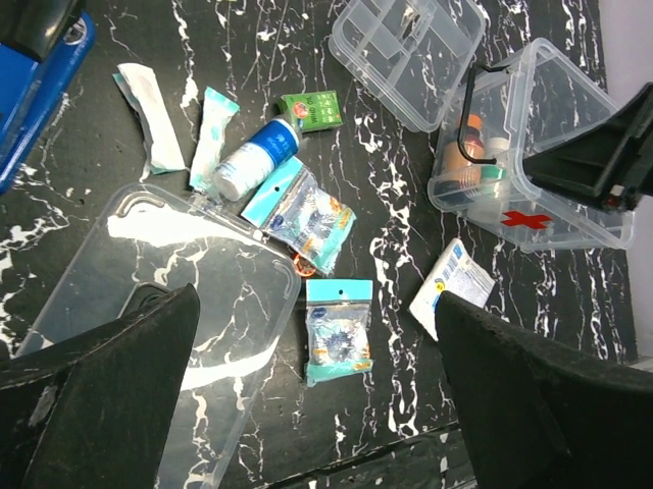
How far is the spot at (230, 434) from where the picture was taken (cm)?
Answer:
33.3 centimeters, roughly.
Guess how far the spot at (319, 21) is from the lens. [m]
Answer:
0.412 meters, roughly.
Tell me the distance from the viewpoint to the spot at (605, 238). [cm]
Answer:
Depth: 42.2 centimeters.
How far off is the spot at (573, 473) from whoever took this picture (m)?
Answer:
Looks like 0.069 meters.
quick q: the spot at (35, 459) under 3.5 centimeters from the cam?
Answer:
no
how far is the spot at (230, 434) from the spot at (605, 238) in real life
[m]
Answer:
Roughly 0.424 meters.
